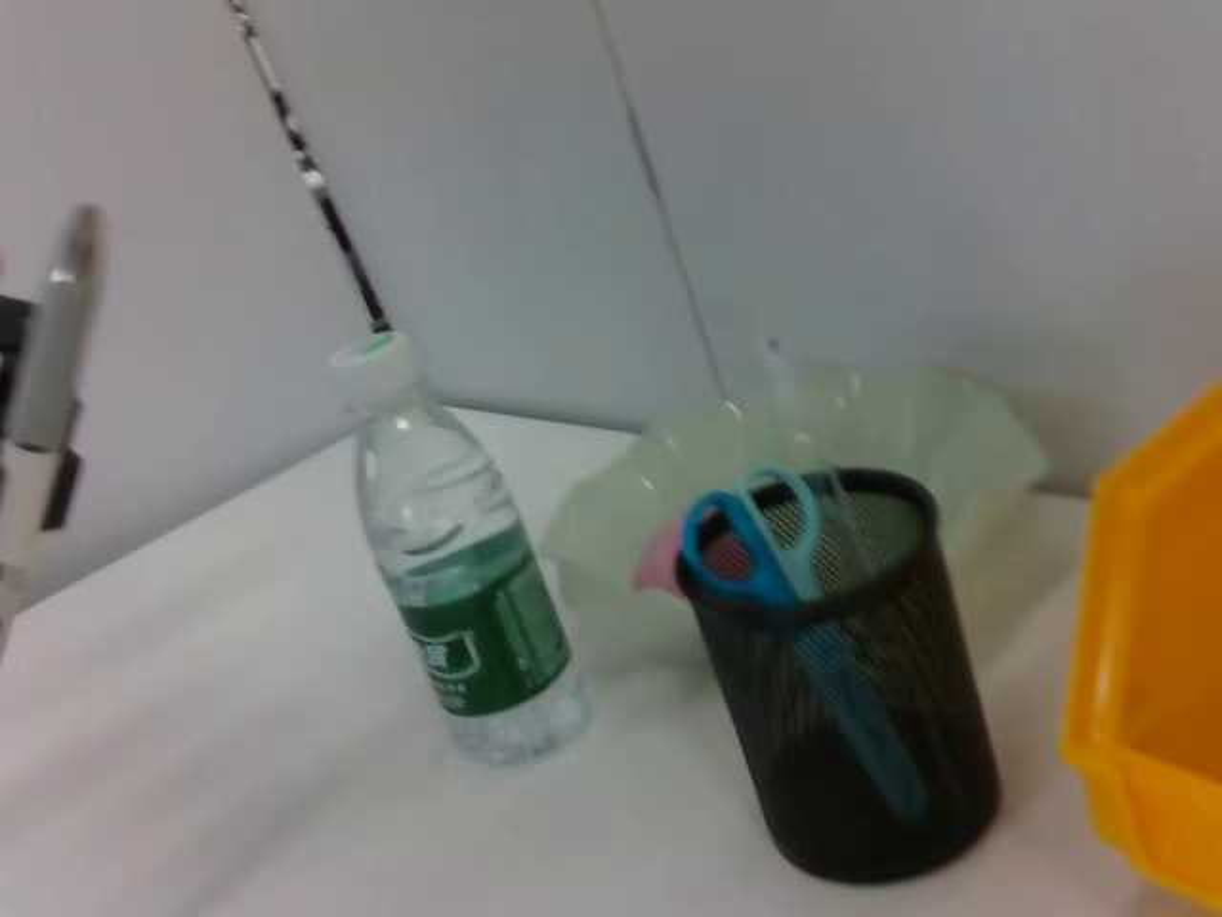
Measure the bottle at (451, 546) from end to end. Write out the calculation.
Actual size: about 18.2 cm
Opposite edges: (363, 345), (541, 753)
Size in the image = sqrt((541 - 363)^2 + (753 - 345)^2) = 445 px
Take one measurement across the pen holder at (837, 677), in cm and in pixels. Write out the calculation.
Actual size: about 10.2 cm
Opposite edges: (812, 558), (926, 870)
Size in the image = sqrt((926 - 812)^2 + (870 - 558)^2) = 332 px
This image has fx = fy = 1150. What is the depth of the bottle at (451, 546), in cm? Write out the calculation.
Distance = focal length * actual size / size in the image = 1150 * 18.2 / 445 = 47.0 cm
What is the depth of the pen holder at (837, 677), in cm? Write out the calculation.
Distance = focal length * actual size / size in the image = 1150 * 10.2 / 332 = 35.3 cm
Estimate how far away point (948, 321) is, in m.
0.540
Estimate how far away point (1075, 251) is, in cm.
47.2
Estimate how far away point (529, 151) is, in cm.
72.3
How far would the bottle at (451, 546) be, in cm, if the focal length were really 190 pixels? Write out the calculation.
Distance = focal length * actual size / size in the image = 190 * 18.2 / 445 = 7.8 cm
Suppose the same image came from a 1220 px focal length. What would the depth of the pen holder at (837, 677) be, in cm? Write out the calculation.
Distance = focal length * actual size / size in the image = 1220 * 10.2 / 332 = 37.5 cm
